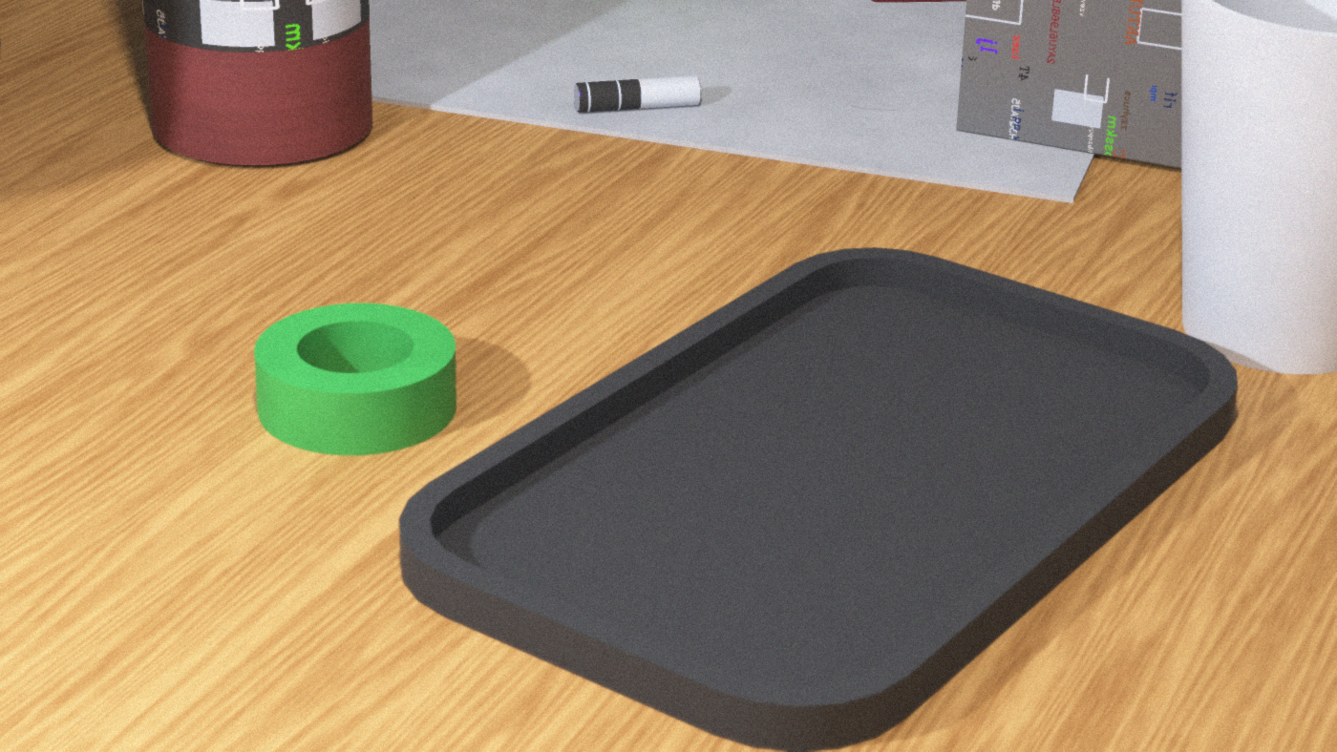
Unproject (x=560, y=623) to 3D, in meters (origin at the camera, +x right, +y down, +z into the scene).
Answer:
(-0.025, 0.058, 0.601)

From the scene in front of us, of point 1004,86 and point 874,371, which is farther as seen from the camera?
point 1004,86

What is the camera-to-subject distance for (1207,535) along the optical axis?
2.190 feet

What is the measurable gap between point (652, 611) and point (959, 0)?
0.470m

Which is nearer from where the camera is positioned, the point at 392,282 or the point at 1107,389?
the point at 1107,389

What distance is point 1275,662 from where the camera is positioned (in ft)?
2.020

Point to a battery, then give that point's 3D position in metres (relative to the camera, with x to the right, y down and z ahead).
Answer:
(637, 94), at (-0.011, -0.100, 0.911)

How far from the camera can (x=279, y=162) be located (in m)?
0.865

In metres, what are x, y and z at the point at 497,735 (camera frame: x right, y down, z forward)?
(-0.039, 0.081, 0.582)

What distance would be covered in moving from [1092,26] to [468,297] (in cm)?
24.1

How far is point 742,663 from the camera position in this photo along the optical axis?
1.984 feet

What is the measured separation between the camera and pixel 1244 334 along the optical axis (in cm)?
74.9

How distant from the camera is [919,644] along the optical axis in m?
0.596

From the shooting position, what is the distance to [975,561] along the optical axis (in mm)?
648

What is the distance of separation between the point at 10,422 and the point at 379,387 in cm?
10.5

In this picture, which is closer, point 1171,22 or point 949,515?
point 949,515

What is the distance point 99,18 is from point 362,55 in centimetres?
16.7

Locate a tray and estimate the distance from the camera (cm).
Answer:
(818, 493), 67.6 cm

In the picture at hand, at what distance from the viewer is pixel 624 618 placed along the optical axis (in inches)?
24.43
